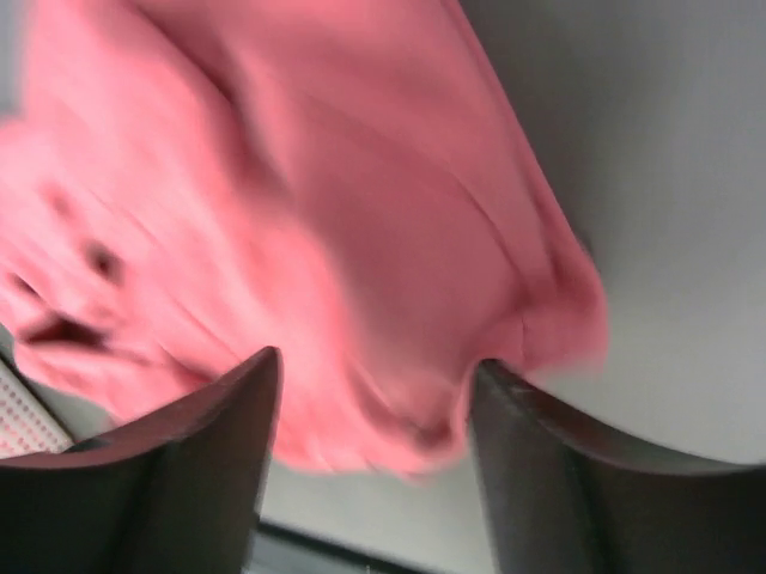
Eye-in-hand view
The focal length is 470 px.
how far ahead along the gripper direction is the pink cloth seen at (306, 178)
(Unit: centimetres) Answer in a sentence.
In the gripper's forward direction, the gap from the tips to the pink cloth seen at (306, 178) measures 3.1 centimetres.

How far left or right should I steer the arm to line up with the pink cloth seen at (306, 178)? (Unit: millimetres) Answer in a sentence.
Measured left/right from the fingertips, the pink cloth seen at (306, 178) sits 18 millimetres left.

